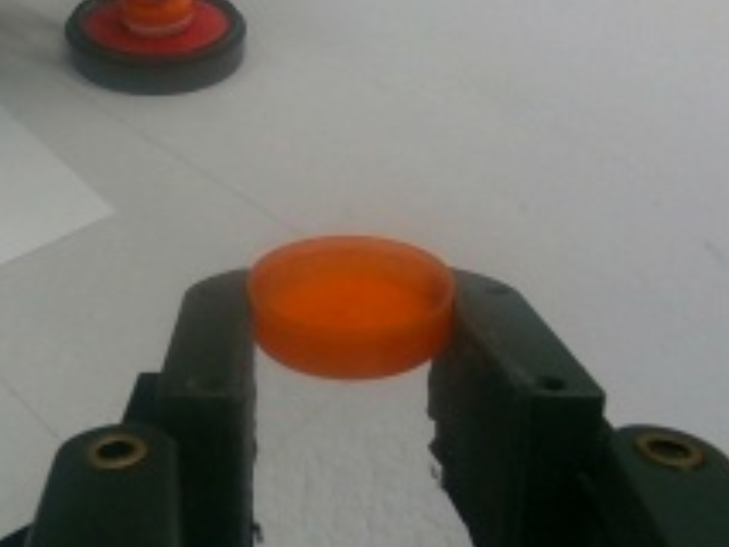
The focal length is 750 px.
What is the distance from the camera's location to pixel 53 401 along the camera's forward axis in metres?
0.166

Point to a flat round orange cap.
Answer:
(350, 302)

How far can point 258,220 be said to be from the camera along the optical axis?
22.3 cm

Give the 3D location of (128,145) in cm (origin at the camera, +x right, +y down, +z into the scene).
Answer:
(-7.9, -4.3, 24.2)

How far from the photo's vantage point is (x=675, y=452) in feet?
0.239

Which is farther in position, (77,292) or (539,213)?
(539,213)

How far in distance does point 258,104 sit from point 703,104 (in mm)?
171

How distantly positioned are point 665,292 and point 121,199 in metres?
0.161

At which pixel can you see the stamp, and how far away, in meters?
(155, 35), 0.273 meters

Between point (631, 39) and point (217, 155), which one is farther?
point (631, 39)

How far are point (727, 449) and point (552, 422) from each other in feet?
0.427

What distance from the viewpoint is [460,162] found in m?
0.256

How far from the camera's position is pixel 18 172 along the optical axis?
0.737ft

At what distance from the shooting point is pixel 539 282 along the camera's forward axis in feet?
0.714

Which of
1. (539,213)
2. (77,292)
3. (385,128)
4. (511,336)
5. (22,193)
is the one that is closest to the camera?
(511,336)

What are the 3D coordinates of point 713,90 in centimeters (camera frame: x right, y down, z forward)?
(13.6, -7.2, 31.1)

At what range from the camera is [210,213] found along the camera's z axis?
0.222 meters

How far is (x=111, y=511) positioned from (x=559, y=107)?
0.864 ft

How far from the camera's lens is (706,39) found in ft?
1.131
